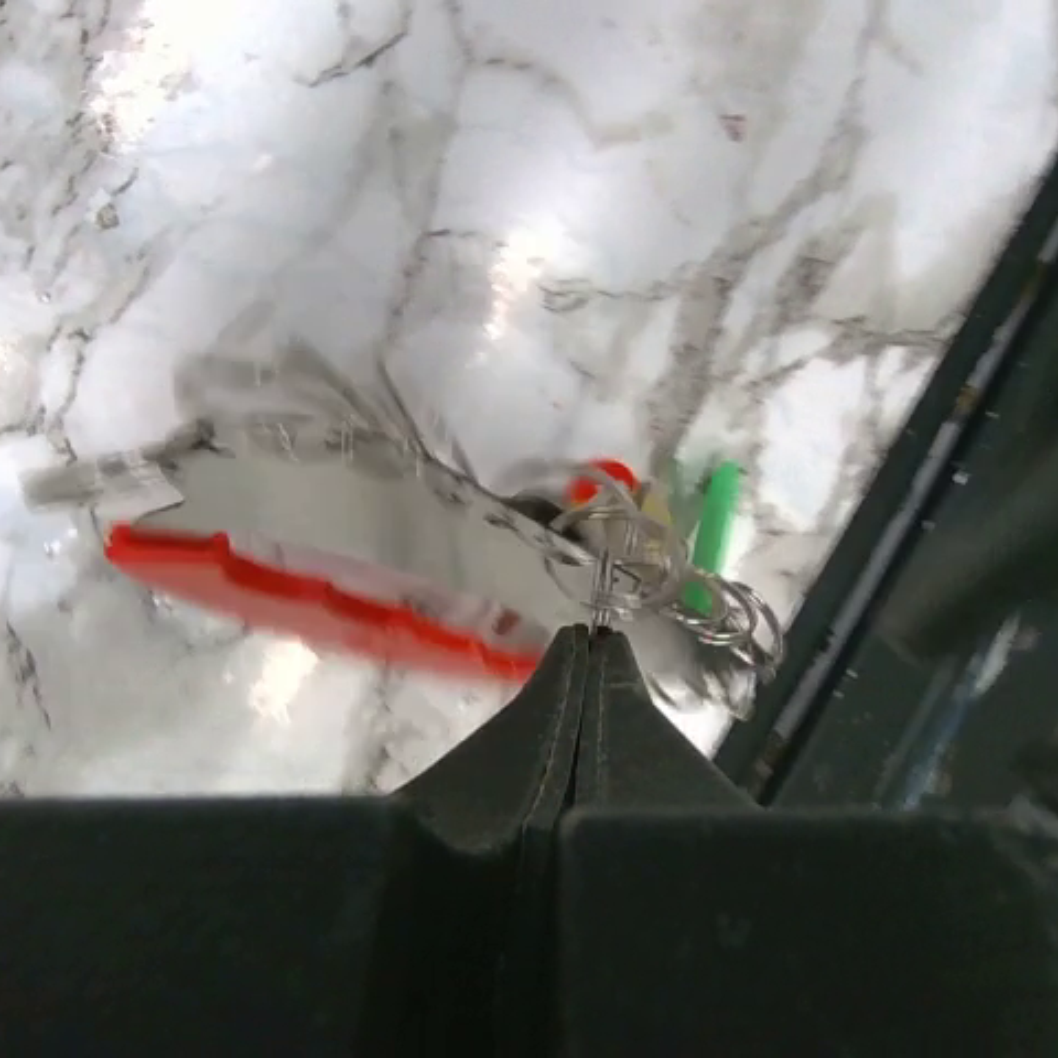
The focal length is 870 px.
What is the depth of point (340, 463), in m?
0.208
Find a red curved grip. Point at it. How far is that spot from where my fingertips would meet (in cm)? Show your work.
Where the fingertips would meet: at (592, 648), depth: about 14.9 cm
Red curved grip: at (195, 567), depth: about 18.9 cm
Ahead = object depth - fingertip depth = 18.9 - 14.9 = 4.0 cm
Right of the fingertips: about -8.9 cm
Down from the fingertips: about -1.3 cm
Straight-line distance = sqrt(ahead^2 + right^2 + down^2) = sqrt(4.0^2 + (-8.9)^2 + (-1.3)^2) = 9.8 cm
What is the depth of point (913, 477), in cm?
30.3
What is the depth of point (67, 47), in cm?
16.3
